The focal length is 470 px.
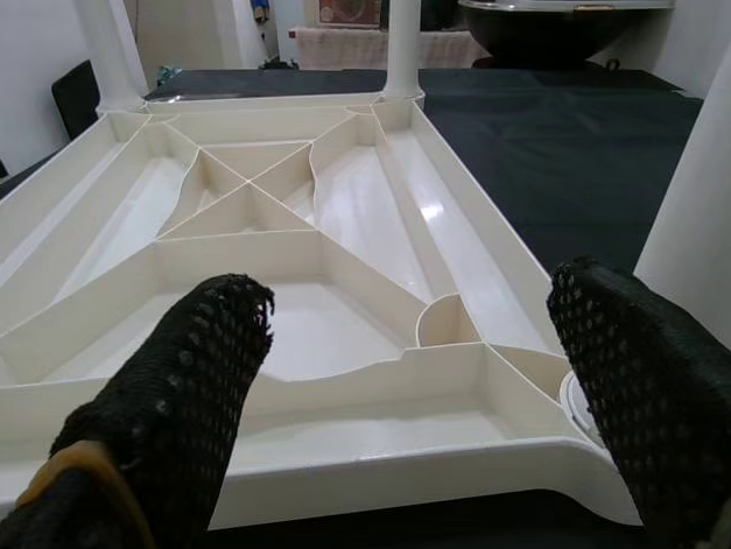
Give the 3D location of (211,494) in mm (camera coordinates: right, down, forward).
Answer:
(-23, 33, 71)

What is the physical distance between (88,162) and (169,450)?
402 millimetres

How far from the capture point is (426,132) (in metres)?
0.438

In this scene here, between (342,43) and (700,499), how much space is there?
120.1 cm

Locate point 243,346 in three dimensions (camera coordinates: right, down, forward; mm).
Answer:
(-23, 13, 88)

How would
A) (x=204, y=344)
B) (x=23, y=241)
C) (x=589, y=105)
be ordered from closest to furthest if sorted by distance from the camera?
(x=204, y=344) < (x=23, y=241) < (x=589, y=105)

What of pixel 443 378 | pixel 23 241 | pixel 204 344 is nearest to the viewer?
pixel 204 344

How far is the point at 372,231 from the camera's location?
0.313 meters

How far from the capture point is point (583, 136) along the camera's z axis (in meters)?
0.500

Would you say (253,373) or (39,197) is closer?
(253,373)

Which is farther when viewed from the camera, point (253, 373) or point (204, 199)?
point (204, 199)

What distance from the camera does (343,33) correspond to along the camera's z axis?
1.097 metres

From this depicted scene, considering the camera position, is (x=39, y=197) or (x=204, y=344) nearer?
(x=204, y=344)

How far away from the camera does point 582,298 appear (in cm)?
8.7

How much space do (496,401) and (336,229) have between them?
0.169 metres

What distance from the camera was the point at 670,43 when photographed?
0.804 m

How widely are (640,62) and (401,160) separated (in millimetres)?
710

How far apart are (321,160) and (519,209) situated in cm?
16.4

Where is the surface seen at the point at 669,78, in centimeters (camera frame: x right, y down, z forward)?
(52.1, -33.6, 79.9)

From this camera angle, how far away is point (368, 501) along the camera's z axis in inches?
5.89

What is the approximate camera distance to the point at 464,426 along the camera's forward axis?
0.179 meters

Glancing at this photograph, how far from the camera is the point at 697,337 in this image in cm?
6.6

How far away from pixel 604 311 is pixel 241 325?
0.064 m
